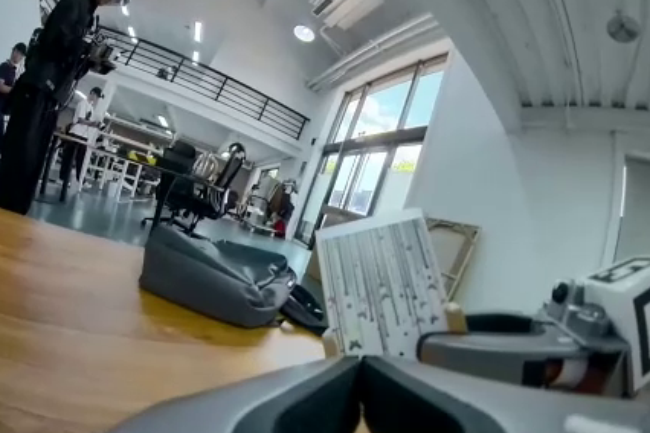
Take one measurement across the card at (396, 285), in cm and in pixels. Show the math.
Physical span: about 8.5 cm
Edge pixels: (325, 304), (440, 275)
Span in pixels = sqrt((440 - 325)^2 + (304 - 275)^2) = 119 px
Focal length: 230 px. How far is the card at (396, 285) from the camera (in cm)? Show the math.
Distance = focal length * physical span / span in pixels = 230 * 8.5 / 119 = 16.4 cm
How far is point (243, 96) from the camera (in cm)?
463.7
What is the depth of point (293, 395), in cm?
6.7
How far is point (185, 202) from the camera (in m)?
2.00
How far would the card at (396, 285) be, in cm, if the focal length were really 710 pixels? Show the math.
Distance = focal length * physical span / span in pixels = 710 * 8.5 / 119 = 50.7 cm
